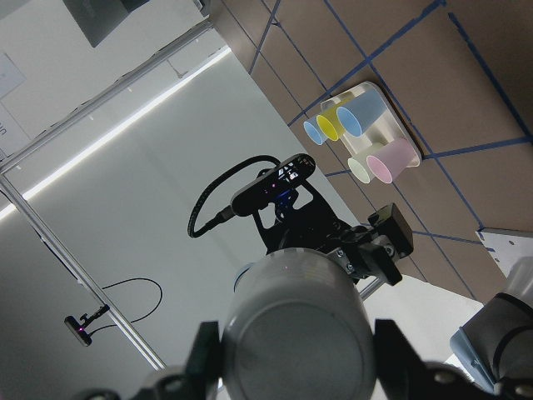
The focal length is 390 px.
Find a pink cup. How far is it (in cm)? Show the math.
Pixel: (395, 156)
Opposite edges: (374, 174), (407, 141)
Size in pixels = sqrt((407 - 374)**2 + (174 - 141)**2) = 47 px
Real size ~ 10.2 cm
Distance = focal length * real size / size in pixels = 390 * 10.2 / 47 = 84.6 cm
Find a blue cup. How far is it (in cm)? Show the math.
Pixel: (311, 127)
Opposite edges: (308, 120), (321, 144)
Size in pixels = sqrt((321 - 308)**2 + (144 - 120)**2) = 27 px
Real size ~ 7.7 cm
Distance = focal length * real size / size in pixels = 390 * 7.7 / 27 = 111.2 cm
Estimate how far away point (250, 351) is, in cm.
13.5
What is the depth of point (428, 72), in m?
0.66
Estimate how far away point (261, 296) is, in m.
0.14
